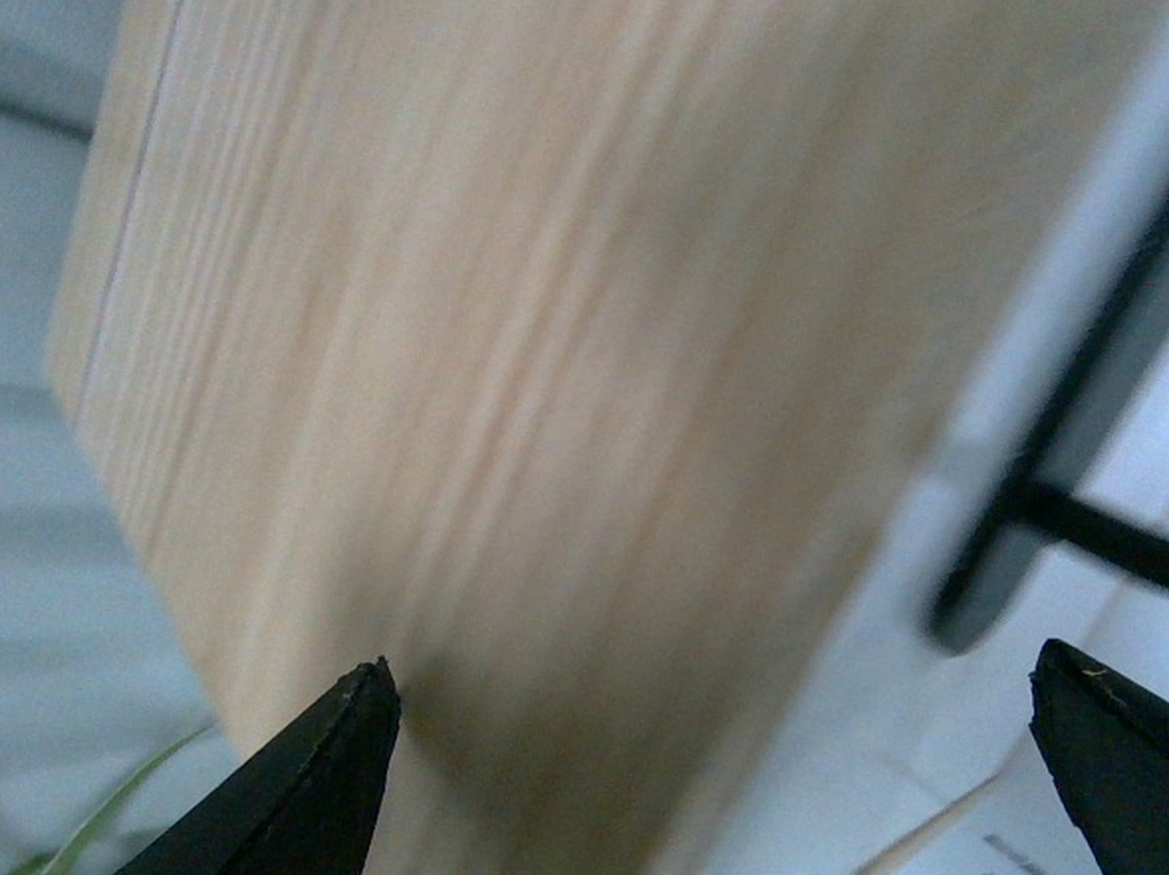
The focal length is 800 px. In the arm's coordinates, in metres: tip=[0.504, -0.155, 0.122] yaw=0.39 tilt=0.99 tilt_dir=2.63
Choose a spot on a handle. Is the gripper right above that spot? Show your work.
Handle: pixel (1096, 393)
Going straight down, the gripper lands at: (688, 650)
Error right in the picture ≈ 0.046 m
Error up in the picture ≈ 0.029 m
Picture right, in the arm's axes = (cos(yaw), sin(yaw)) = (cos(0.39), sin(0.39)) = (0.925, 0.380)
Picture up, in the arm's axes = (-sin(yaw), cos(yaw)) = (-0.380, 0.925)
Move = error right * picture right + error up * picture up = 0.046 * (0.925, 0.380) + 0.029 * (-0.380, 0.925) = (0.032, 0.044) m
Target = tip + move = (0.504, -0.155) + (0.032, 0.044) = (0.536, -0.111) m
Length of the move = sqrt(0.032^2 + 0.044^2) = 0.054 m
Lined up (within 0.02 m)? 0.054 >= 0.02, so no
